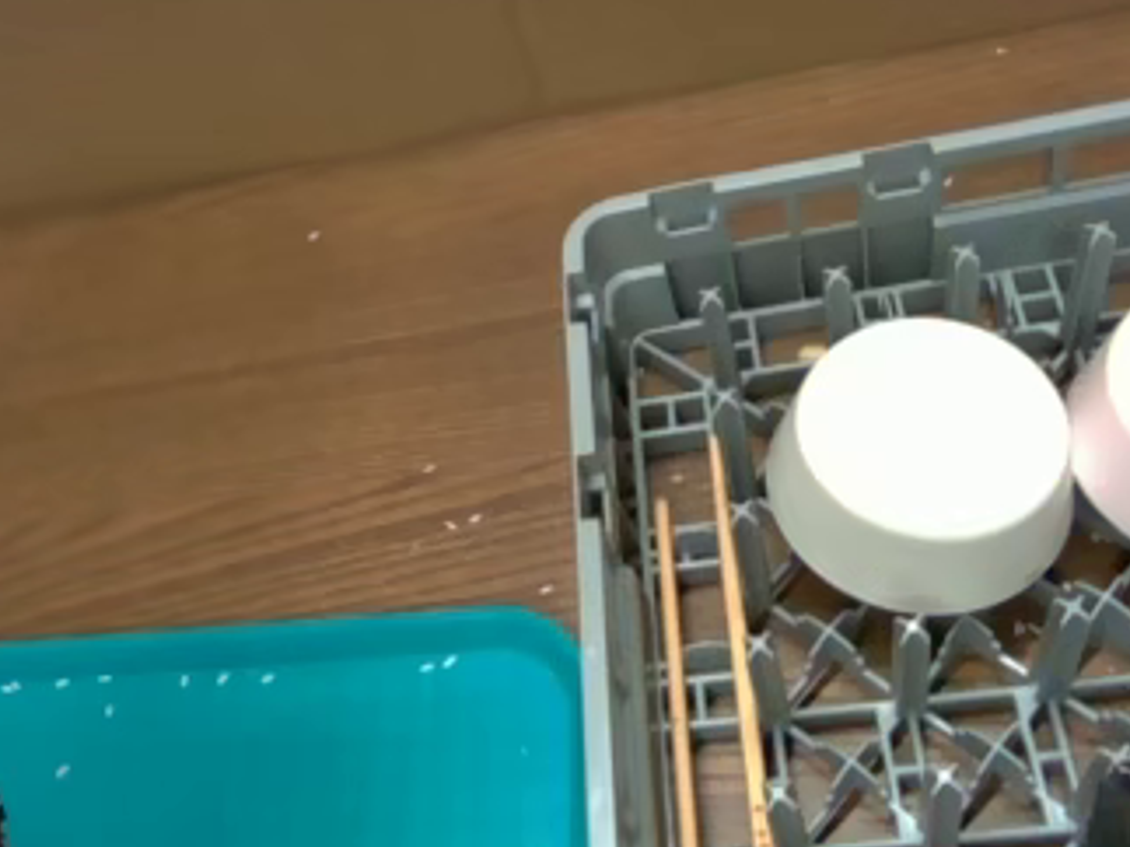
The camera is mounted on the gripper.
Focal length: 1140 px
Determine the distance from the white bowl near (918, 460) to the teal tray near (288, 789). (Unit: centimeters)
30.6 centimeters.
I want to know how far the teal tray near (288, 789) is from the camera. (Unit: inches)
19.8 inches.
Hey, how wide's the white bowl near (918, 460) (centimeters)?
10.8 centimeters.
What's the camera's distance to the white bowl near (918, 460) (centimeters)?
41.2 centimeters.
